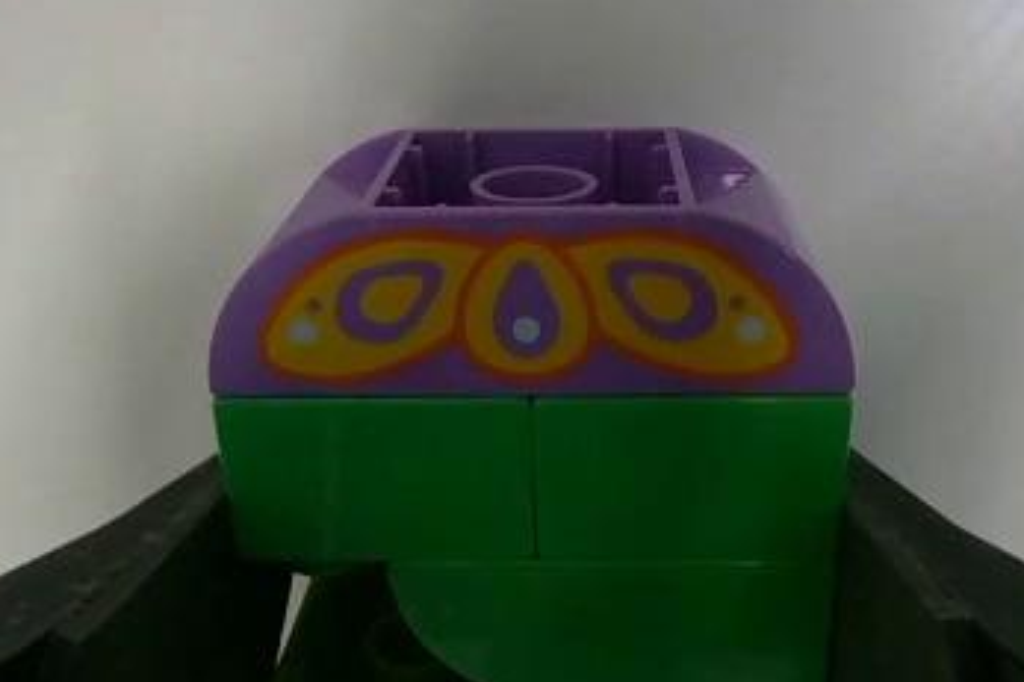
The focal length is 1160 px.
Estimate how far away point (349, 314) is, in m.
0.10
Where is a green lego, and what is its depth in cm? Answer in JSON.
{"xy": [650, 476], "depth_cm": 10.9}
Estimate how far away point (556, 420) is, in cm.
10.6
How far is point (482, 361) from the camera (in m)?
0.10
